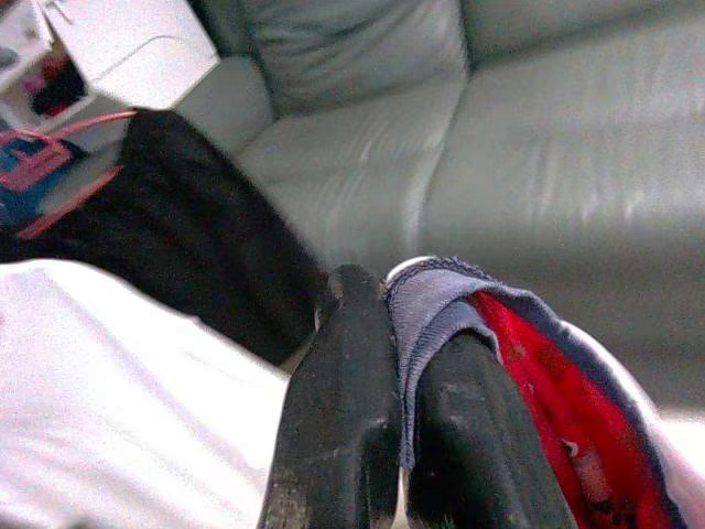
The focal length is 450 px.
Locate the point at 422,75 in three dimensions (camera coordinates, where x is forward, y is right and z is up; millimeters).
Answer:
(946, 141, 396)

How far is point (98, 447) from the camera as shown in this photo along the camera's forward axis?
55.6 cm

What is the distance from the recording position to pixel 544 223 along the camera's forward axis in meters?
0.562

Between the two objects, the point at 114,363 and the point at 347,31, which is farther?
the point at 347,31

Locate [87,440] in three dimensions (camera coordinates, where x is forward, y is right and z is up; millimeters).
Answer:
(546, -329, -218)

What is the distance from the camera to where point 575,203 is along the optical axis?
1.812 feet

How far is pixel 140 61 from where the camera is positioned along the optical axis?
0.956 meters

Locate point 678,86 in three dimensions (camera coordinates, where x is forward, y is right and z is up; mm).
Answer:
(626, 452, 247)

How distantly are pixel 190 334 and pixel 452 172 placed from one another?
17.58 inches

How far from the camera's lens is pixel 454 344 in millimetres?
67

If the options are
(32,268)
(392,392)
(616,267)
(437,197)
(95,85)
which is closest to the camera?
(392,392)

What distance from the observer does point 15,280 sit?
1.432 feet

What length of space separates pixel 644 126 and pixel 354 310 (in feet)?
2.263

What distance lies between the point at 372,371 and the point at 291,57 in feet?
3.524

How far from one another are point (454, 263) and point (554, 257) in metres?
0.517

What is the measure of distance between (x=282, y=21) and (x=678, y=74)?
0.755m

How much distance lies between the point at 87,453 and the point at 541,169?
0.697 metres

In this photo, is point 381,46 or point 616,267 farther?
point 381,46

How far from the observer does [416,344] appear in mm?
67

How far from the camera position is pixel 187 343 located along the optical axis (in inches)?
21.12

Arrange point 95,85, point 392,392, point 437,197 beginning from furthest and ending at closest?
1. point 95,85
2. point 437,197
3. point 392,392

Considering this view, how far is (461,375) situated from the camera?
0.062m

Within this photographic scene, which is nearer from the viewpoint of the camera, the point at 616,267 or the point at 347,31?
the point at 616,267
